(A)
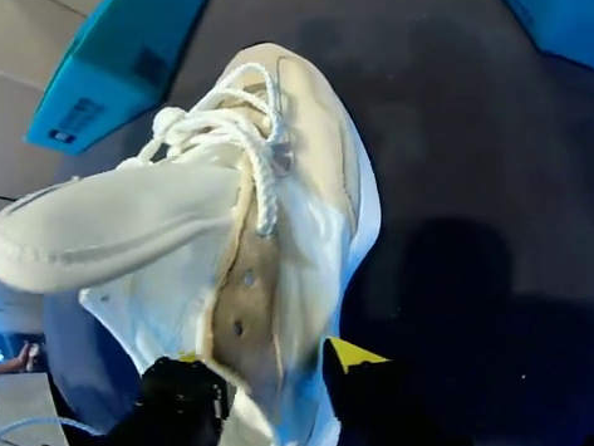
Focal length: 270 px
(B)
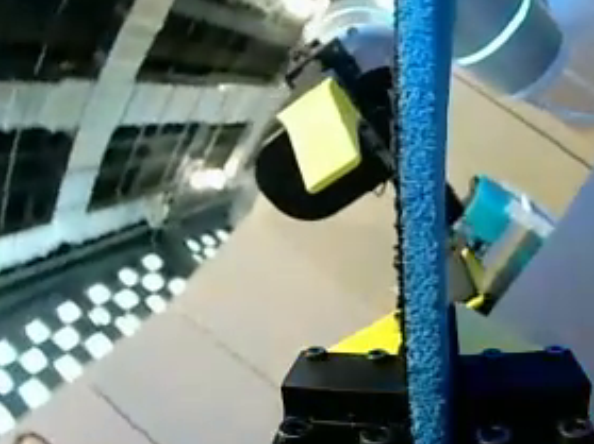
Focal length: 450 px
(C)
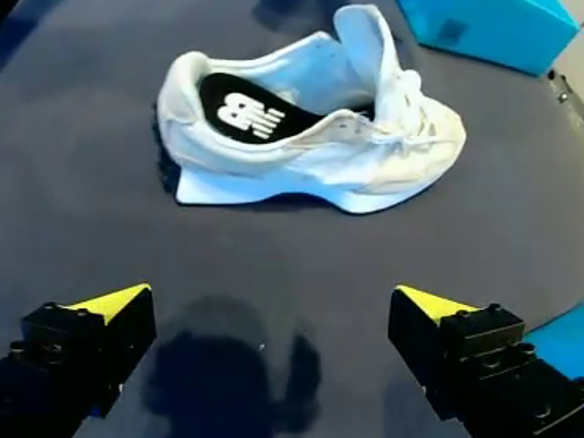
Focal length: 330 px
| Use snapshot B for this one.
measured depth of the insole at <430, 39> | 0.052 meters. |
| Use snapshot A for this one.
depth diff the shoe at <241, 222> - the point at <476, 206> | -0.048 meters. |
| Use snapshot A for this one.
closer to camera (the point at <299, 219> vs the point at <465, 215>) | The point at <299, 219>. |
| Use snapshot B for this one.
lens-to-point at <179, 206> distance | 8.359 meters. |
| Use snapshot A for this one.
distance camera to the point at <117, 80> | 0.220 meters. |
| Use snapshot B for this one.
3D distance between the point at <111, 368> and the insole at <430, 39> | 2.503 meters. |
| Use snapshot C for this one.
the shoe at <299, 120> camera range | 0.271 meters. |
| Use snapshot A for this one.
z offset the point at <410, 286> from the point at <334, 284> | 0.034 meters. |
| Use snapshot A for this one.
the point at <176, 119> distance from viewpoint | 0.105 meters. |
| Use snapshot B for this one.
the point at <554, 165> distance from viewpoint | 2.008 meters. |
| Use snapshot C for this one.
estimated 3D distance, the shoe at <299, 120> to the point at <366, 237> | 0.121 meters. |
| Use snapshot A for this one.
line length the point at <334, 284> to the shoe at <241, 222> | 0.049 meters. |
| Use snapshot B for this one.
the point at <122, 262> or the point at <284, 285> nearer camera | The point at <284, 285>. |
